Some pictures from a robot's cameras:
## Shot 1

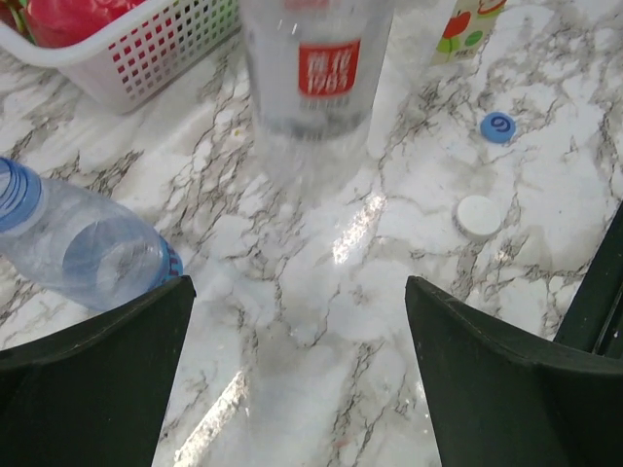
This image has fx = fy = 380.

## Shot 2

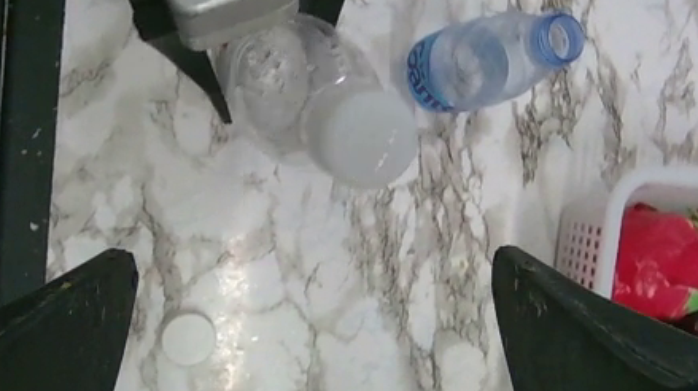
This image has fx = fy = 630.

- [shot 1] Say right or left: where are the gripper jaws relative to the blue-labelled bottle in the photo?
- Right
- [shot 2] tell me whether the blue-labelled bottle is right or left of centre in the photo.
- Right
